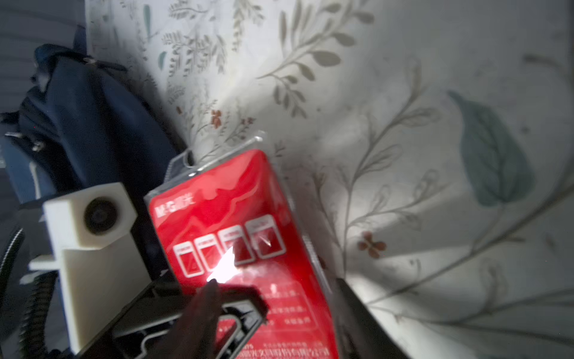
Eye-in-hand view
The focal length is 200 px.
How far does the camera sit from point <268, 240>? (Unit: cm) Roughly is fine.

Around 10 cm

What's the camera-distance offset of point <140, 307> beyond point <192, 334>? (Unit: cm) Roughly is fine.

Around 5 cm

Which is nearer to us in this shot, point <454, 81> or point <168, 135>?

Point <454, 81>

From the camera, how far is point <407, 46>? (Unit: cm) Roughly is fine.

Around 7 cm

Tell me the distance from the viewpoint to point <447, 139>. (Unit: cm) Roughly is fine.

Around 7 cm

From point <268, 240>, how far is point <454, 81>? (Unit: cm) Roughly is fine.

Around 9 cm

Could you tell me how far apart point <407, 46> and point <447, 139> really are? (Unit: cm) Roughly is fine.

Around 3 cm

